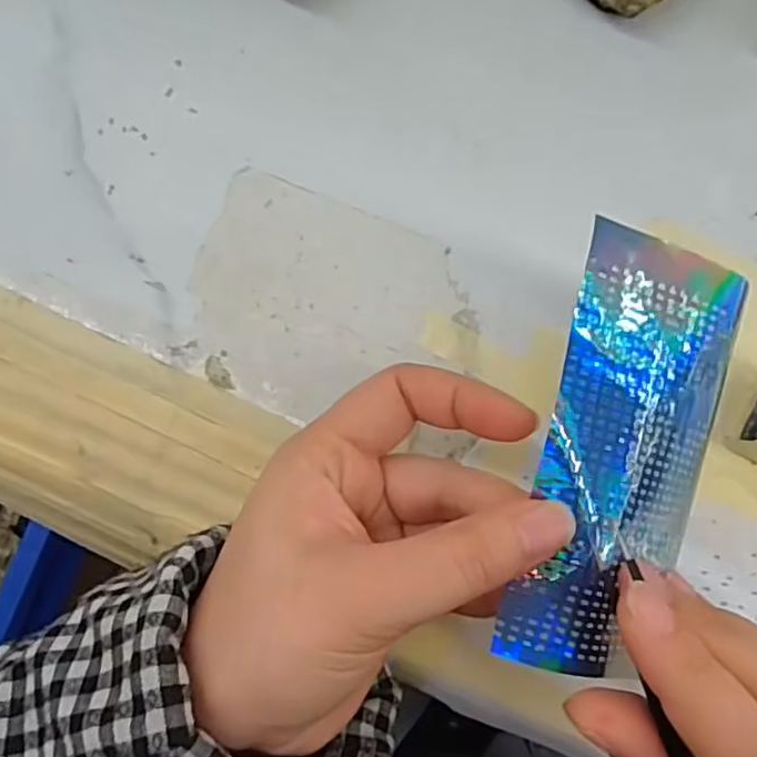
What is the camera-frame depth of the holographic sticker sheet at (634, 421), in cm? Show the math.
Edges: (674, 245), (565, 676)
Physical span parallel to the image plane ≈ 12.2 cm
Span in the image = √((674 - 565)² + (676 - 245)²) = 445 px
Focal length ≈ 700 px
Distance from the camera = focal length · physical span / span in the image = 700 · 12.2 / 445 = 19.2 cm
